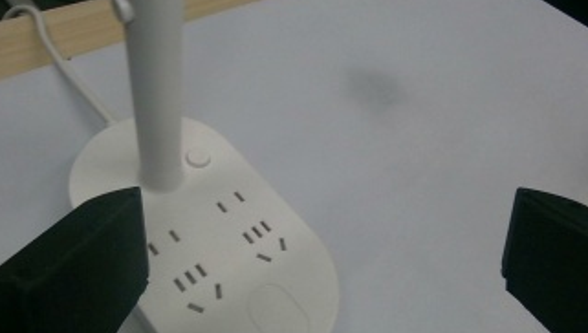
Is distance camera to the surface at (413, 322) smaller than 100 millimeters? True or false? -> false
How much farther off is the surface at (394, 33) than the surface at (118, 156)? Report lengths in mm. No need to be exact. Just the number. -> 204
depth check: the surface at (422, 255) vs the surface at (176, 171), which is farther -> surface at (422, 255)
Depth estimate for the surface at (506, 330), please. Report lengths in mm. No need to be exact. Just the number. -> 258
